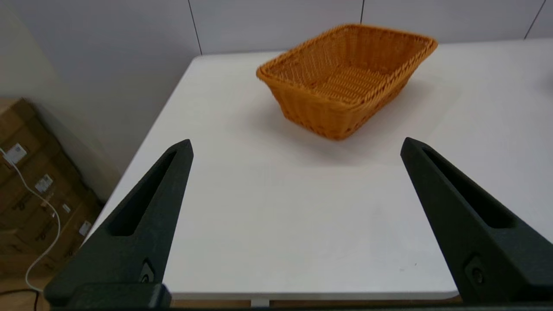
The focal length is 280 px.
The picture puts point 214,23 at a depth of 67.4 centimeters.
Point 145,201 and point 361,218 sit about 28.8 centimeters from each other.
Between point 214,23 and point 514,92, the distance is 65.9 centimeters.
